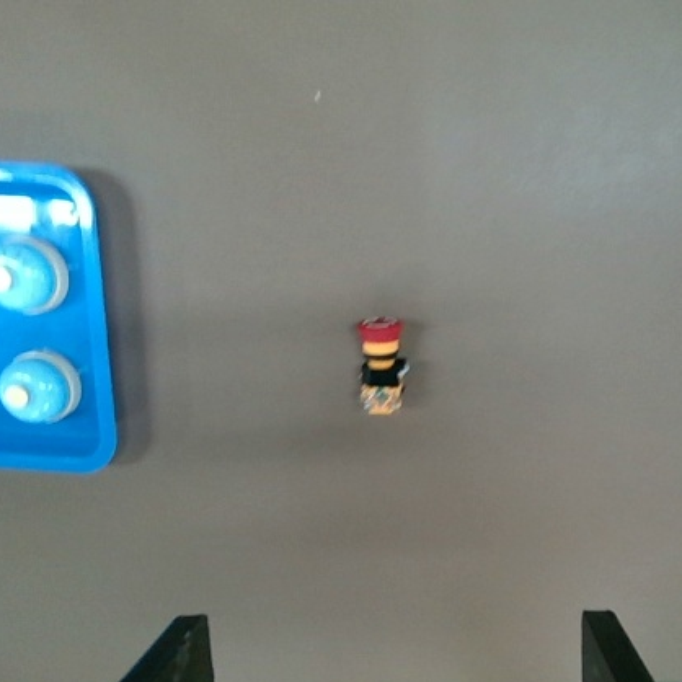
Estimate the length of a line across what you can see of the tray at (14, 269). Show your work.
Real size ≈ 26.5 cm
Opposite edges: (14, 163), (14, 467)
Apparent size = 467 - 163 = 304 px
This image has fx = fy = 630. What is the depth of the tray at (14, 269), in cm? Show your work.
Depth = focal length * real size / apparent size = 630 * 26.5 / 304 = 54.9 cm
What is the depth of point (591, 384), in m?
0.549
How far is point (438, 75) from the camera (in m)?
0.491
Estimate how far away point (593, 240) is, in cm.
51.7
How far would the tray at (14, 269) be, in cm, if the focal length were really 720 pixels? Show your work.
Depth = focal length * real size / apparent size = 720 * 26.5 / 304 = 62.8 cm
